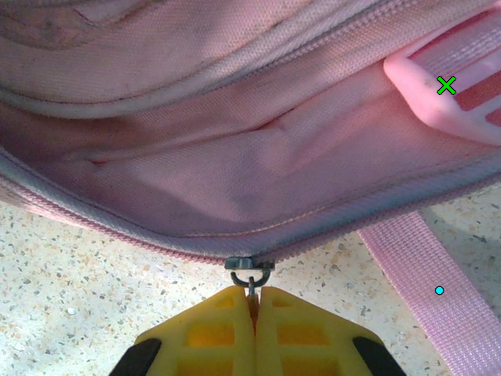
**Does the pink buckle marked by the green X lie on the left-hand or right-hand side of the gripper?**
Confirmed: right.

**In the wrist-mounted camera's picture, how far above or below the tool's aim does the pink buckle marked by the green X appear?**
About 0.059 meters up.

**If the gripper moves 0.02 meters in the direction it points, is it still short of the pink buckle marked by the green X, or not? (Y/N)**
Y

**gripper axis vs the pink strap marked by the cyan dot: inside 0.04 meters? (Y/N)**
N

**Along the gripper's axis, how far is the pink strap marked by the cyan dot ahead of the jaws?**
The pink strap marked by the cyan dot: 0.023 meters.

